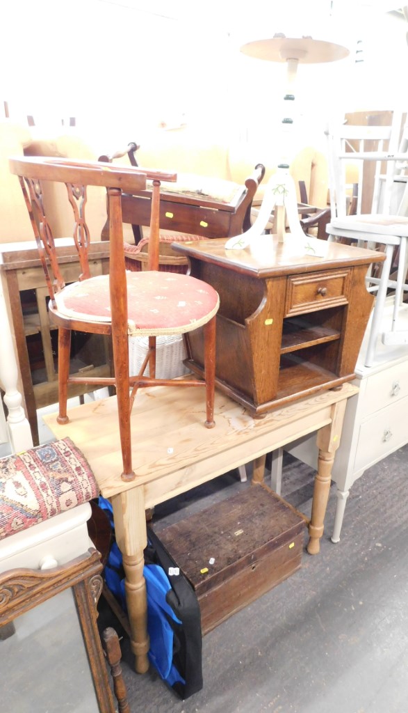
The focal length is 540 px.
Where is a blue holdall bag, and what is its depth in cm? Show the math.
Pixel: (165, 613)
Endpoints: (100, 496), (196, 691)
Apparent size = √((196 - 100)² + (691 - 496)²) = 217 px
True size ≈ 61.6 cm
Distance = focal length · true size / apparent size = 540 · 61.6 / 217 = 153.3 cm
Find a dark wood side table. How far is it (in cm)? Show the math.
Pixel: (281, 318)
Endpoints: (188, 335), (371, 305)
Apparent size = √((371 - 188)² + (335 - 305)²) = 185 px
True size ≈ 53.5 cm
Distance = focal length · true size / apparent size = 540 · 53.5 / 185 = 156.2 cm
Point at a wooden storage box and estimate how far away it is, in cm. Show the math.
Pixel: (236, 551)
Endpoints: (192, 583), (293, 509)
Apparent size = √((293 - 192)² + (583 - 509)²) = 125 px
True size ≈ 41.6 cm
Distance = focal length · true size / apparent size = 540 · 41.6 / 125 = 179.7 cm
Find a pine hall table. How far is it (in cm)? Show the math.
Pixel: (192, 462)
Endpoints: (103, 494), (356, 391)
Apparent size = √((356 - 103)² + (494 - 391)²) = 273 px
True size ≈ 77.7 cm
Distance = focal length · true size / apparent size = 540 · 77.7 / 273 = 153.7 cm
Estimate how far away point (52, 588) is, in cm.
123.6
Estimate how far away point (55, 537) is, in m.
1.281
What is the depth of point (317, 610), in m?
1.830
